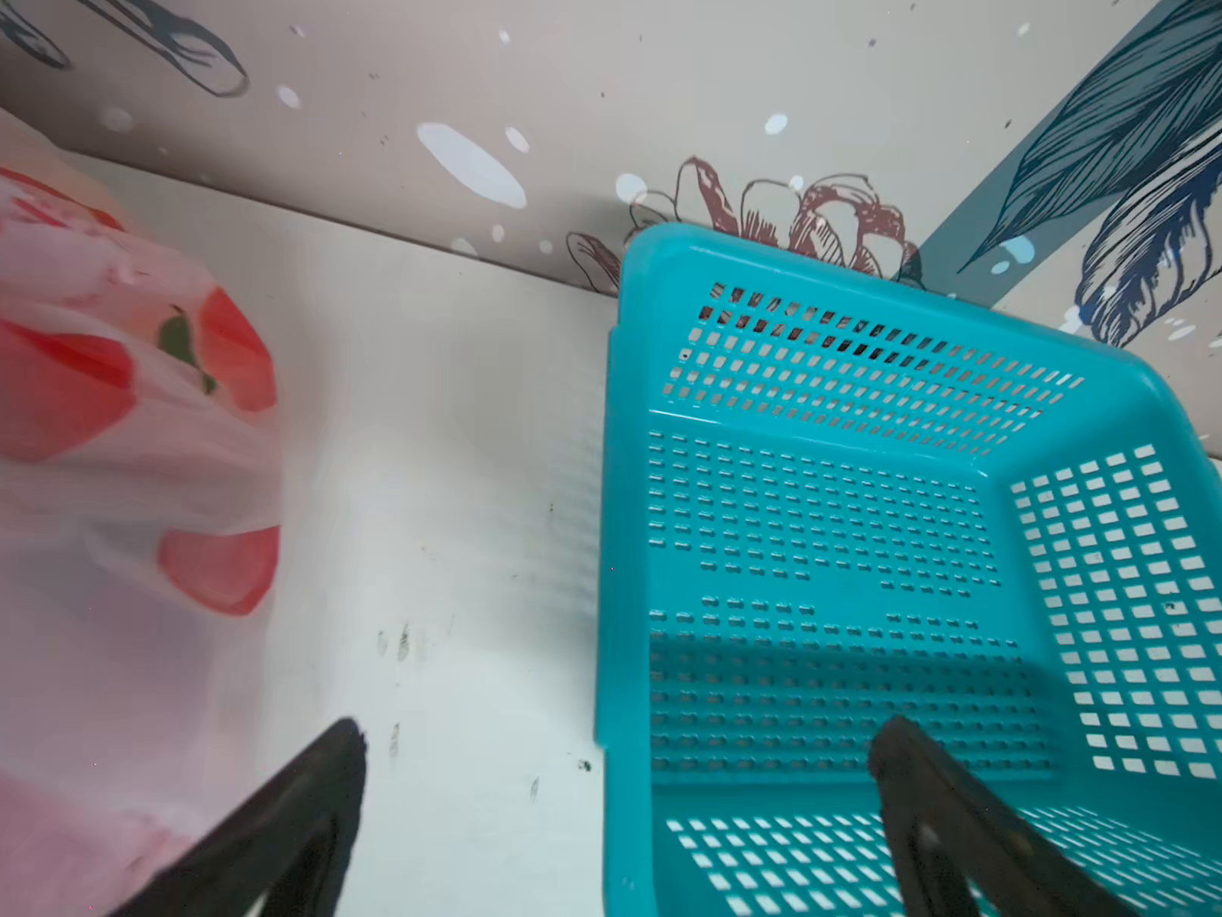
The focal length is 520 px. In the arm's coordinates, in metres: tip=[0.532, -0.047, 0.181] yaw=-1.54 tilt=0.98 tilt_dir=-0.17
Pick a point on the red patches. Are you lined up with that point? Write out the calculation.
Red patches: at (8, 380)
Where the gripper would land if lowered straight down: (505, 741)
Offset right in the picture ≈ -0.144 m
Offset up in the picture ≈ 0.075 m
Picture right, in the arm's axes = (cos(yaw), sin(yaw)) = (cos(-1.54), sin(-1.54)) = (0.031, -1.000)
Picture up, in the arm's axes = (-sin(yaw), cos(yaw)) = (1.000, 0.031)
Move = offset right × picture right + offset up × picture up = -0.144 × (0.031, -1.000) + 0.075 × (1.000, 0.031) = (0.071, 0.146) m
Target = tip + move = (0.532, -0.047) + (0.071, 0.146) = (0.603, 0.099) m
Distance to move = √(0.071² + 0.146²) = 0.162 m
Lined up (within 0.02 m)? 0.162 ≥ 0.02, so no
